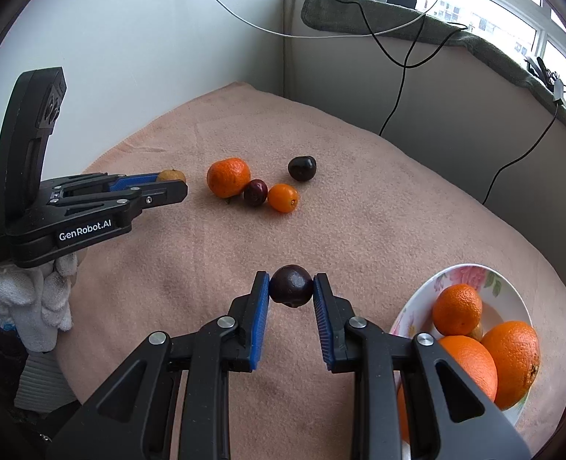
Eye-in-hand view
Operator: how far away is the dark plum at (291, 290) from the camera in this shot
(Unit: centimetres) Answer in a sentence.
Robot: From the viewpoint of this photo, the dark plum at (291, 290) is 11.5 cm away.
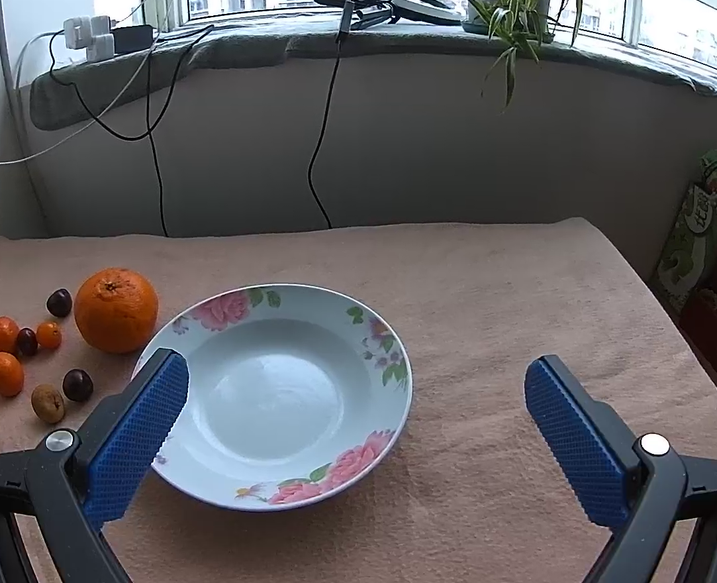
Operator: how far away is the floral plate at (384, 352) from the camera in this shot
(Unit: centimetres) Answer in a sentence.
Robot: From the viewpoint of this photo, the floral plate at (384, 352) is 26.8 cm away.
